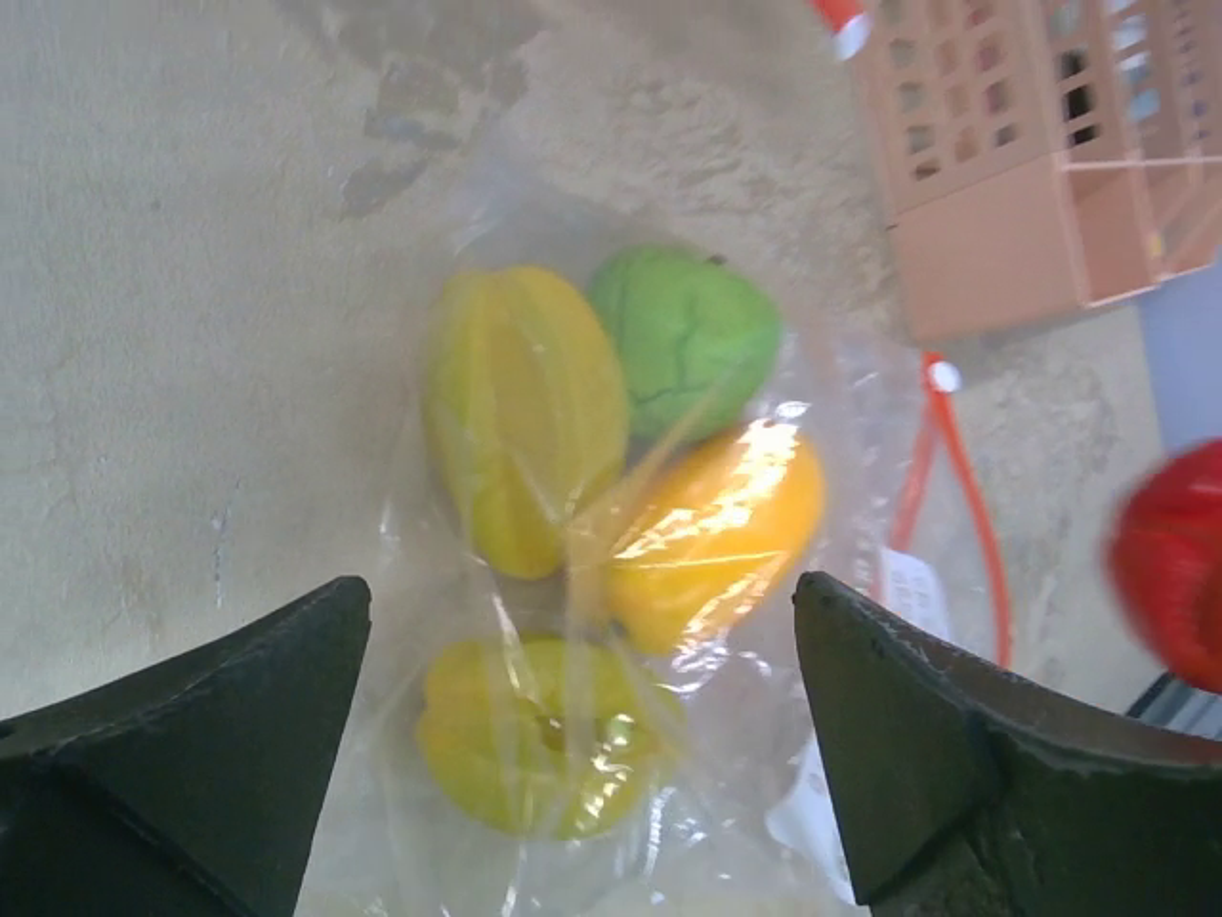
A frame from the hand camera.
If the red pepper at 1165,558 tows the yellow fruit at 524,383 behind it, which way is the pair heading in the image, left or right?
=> right
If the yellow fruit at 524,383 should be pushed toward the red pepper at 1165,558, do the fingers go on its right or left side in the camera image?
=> left
